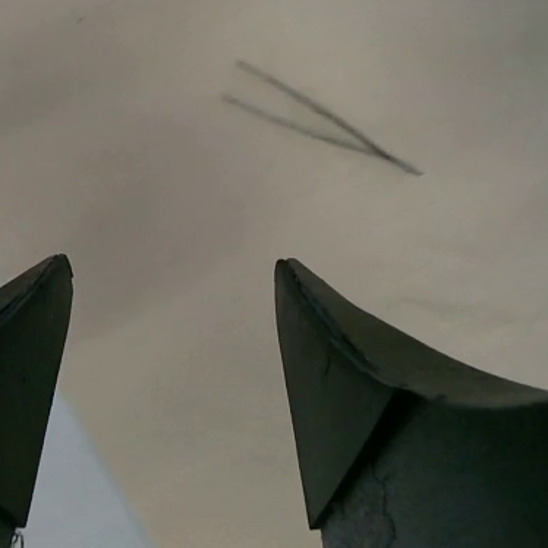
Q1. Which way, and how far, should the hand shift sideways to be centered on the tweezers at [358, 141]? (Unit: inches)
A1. 4.0 in to the right.

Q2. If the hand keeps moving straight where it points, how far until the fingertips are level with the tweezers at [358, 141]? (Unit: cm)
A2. Estimated 16.9 cm.

